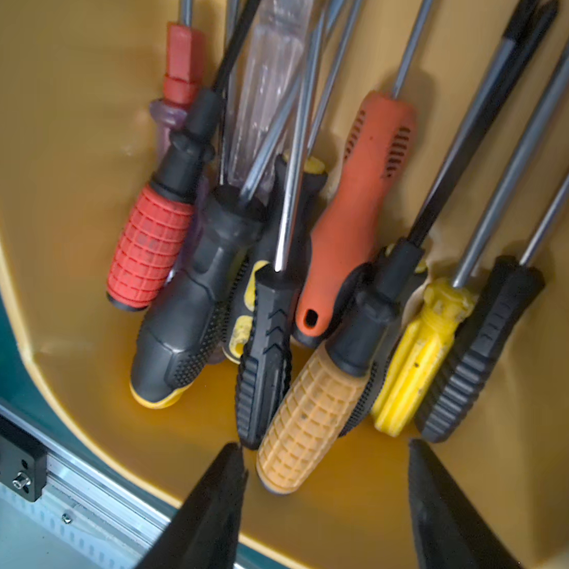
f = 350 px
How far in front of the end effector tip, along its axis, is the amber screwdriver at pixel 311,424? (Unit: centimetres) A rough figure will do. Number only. 2
